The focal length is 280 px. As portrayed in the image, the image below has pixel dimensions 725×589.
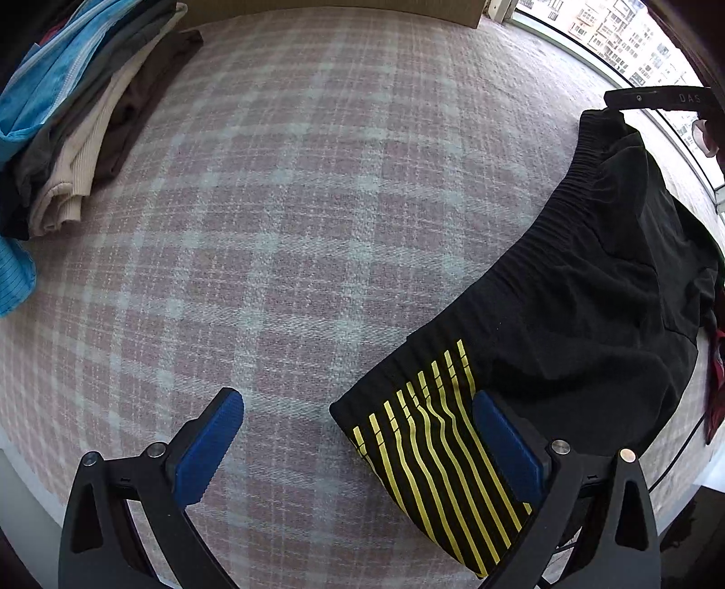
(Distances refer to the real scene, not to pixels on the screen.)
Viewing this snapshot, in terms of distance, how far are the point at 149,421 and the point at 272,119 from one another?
0.195 metres

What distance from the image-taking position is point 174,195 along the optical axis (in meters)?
0.132

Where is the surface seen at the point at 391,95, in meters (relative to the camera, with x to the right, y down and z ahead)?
(0.022, -0.141, 0.147)

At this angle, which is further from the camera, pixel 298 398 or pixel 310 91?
pixel 310 91

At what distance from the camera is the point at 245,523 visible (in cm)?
10.8

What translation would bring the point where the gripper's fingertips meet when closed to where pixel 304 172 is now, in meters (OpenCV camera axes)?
(-0.029, -0.107, 0.005)

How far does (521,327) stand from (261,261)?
13.1 cm

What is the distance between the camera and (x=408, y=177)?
0.137 m

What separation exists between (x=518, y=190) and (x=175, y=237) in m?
0.203

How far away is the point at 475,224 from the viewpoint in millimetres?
134

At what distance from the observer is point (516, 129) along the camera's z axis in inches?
5.81

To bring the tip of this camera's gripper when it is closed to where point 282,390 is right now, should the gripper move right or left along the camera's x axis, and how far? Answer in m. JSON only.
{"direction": "left", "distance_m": 0.034}

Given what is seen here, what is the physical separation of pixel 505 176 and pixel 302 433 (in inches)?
7.13

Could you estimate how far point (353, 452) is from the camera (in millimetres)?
117

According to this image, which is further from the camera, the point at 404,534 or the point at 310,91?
the point at 310,91

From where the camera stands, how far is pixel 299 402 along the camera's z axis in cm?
12.0

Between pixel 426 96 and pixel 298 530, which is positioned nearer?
pixel 298 530

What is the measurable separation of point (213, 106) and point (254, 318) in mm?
164

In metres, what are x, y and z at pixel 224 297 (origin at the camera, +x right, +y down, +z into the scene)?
(-0.065, -0.005, 0.125)

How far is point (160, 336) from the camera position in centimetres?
12.1

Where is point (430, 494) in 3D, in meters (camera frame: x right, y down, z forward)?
(0.032, 0.083, 0.100)

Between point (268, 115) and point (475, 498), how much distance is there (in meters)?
0.241

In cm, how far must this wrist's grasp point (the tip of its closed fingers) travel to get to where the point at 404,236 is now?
7.3

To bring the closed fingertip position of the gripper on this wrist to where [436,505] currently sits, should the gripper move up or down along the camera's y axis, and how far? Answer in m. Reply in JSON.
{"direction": "down", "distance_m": 0.054}

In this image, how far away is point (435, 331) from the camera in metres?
0.122
